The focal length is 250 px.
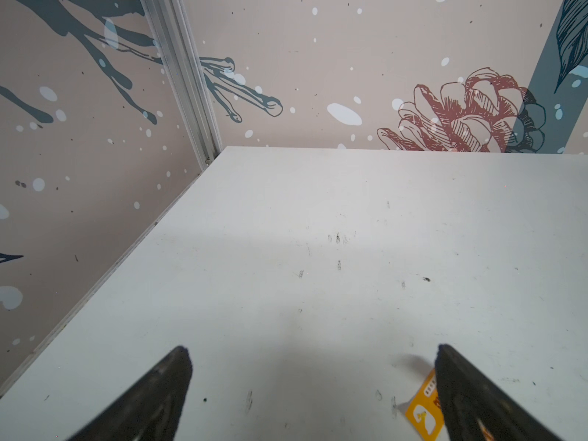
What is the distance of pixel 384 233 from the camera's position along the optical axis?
0.914ft

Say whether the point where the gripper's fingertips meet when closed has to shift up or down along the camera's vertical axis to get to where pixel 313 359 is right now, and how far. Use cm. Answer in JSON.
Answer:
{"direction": "down", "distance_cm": 5.1}

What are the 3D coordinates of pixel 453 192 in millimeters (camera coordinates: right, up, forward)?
(216, 36, 321)

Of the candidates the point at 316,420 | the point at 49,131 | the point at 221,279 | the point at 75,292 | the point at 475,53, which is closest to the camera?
the point at 316,420

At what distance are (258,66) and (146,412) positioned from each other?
0.455 meters

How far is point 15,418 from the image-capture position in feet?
0.616

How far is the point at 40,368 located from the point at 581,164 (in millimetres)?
664

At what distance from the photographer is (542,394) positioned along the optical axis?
0.514 feet

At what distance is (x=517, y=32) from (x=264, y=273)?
45.8 cm

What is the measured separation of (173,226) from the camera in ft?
1.066

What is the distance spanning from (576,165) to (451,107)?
19.1 cm

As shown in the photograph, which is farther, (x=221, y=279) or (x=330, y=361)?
(x=221, y=279)

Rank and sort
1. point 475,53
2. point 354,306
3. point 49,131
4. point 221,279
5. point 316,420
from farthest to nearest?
point 475,53
point 49,131
point 221,279
point 354,306
point 316,420

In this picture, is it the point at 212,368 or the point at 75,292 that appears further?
the point at 75,292

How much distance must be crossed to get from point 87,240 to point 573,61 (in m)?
0.692

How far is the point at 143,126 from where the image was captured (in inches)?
15.21

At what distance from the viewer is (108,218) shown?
0.343 m

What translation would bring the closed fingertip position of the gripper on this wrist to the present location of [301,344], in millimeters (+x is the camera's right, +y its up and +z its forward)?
(0, -44, 104)

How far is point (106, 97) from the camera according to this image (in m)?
0.330

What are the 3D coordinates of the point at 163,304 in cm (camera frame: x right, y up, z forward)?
(-12.1, -7.4, 24.3)

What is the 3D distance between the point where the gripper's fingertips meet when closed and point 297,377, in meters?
0.106

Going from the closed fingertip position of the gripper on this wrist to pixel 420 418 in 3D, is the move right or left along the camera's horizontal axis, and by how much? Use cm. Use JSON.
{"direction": "right", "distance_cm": 7.5}

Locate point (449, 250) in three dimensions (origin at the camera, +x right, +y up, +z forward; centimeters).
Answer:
(16.5, -2.9, 25.1)

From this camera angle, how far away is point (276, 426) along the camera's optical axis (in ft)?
0.539

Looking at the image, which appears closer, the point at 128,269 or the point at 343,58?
the point at 128,269

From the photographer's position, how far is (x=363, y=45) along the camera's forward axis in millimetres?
370

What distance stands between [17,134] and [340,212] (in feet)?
1.097
